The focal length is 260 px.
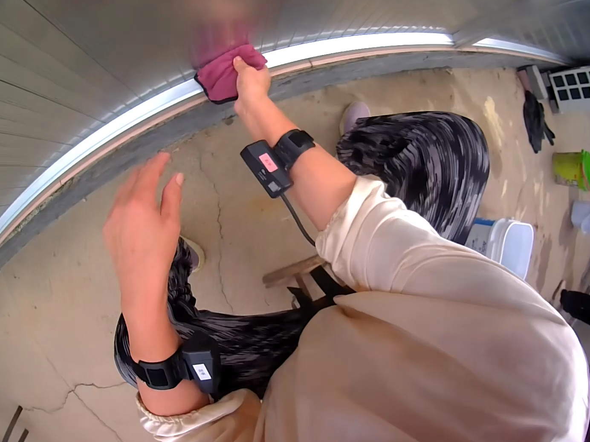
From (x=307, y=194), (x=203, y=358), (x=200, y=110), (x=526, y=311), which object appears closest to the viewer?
(x=526, y=311)

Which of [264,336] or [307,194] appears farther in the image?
[264,336]

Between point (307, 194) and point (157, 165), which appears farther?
point (307, 194)

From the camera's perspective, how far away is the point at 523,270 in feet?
2.205

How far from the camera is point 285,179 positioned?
30.9cm

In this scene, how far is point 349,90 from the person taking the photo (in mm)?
724

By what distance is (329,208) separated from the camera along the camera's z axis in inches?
12.13

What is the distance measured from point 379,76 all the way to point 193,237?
0.760 meters

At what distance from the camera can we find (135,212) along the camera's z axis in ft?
0.620

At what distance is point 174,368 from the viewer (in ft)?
0.699

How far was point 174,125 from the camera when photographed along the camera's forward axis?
492mm

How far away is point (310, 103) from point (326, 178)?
50.2 centimetres

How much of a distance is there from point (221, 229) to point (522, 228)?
1.149m

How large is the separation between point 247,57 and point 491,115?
1090 millimetres

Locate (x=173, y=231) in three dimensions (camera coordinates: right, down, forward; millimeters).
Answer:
(-108, 9, 216)

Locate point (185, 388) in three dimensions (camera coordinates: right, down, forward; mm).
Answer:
(-116, 174, 216)

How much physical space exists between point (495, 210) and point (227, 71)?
1167 mm

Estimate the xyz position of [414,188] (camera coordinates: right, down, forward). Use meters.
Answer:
(0.180, -0.051, 0.366)

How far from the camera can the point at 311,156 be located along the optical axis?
1.028 feet

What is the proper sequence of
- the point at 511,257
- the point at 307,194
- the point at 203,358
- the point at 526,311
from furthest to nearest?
the point at 511,257
the point at 307,194
the point at 203,358
the point at 526,311

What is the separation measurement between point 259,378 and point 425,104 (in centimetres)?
94.1

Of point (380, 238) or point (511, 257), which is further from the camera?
point (511, 257)

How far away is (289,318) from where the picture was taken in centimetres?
43.0
